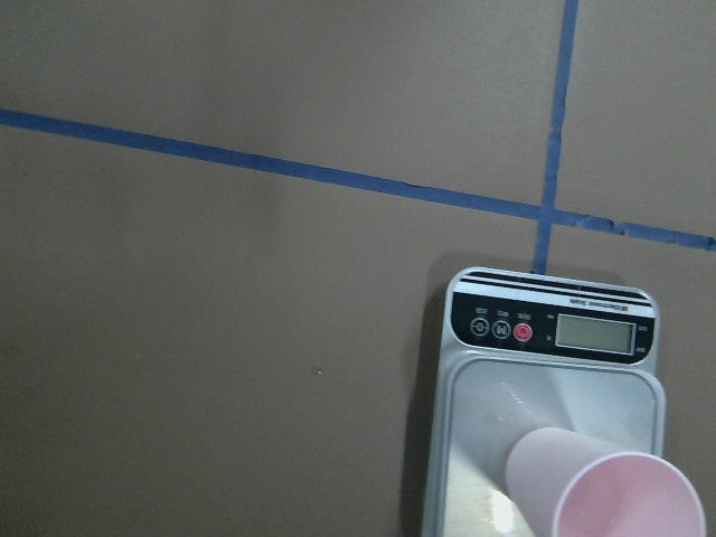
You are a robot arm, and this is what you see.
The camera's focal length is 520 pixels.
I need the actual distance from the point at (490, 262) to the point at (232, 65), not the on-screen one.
22 centimeters.
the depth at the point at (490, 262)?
36 centimeters.
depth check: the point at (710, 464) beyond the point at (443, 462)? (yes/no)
Yes.
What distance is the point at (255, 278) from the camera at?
35 centimeters.
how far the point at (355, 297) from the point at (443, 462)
12 centimeters.
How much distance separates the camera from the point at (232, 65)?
35 centimeters.
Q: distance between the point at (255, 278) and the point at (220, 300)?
3 centimeters.
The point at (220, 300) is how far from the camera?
35 centimeters.
